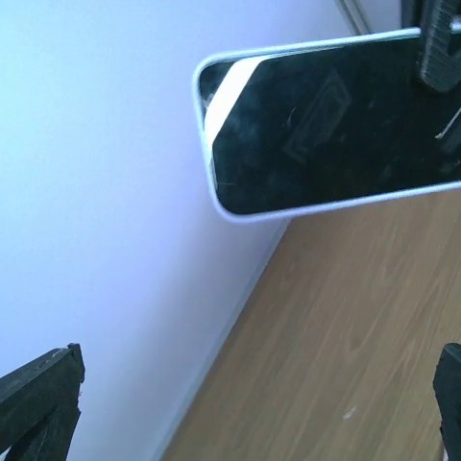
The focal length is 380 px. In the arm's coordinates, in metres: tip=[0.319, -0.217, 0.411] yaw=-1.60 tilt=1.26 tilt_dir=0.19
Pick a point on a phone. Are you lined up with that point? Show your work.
Phone: pixel (315, 127)
Spot straight below the gripper: below the picture
Gap right in the picture ≈ 0.024 m
Gap up in the picture ≈ 0.114 m
Picture right, in the arm's axes = (cos(yaw), sin(yaw)) = (cos(-1.60), sin(-1.60)) = (-0.029, -1.000)
Picture up, in the arm's axes = (-sin(yaw), cos(yaw)) = (1.000, -0.029)
Move = gap right * picture right + gap up * picture up = 0.024 * (-0.029, -1.000) + 0.114 * (1.000, -0.029) = (0.113, -0.027) m
New position = tip + move = (0.319, -0.217) + (0.113, -0.027) = (0.432, -0.244) m
Length of the move = sqrt(0.113^2 + (-0.027)^2) = 0.116 m
Lined up (within 0.02 m)? 0.116 >= 0.02, so no
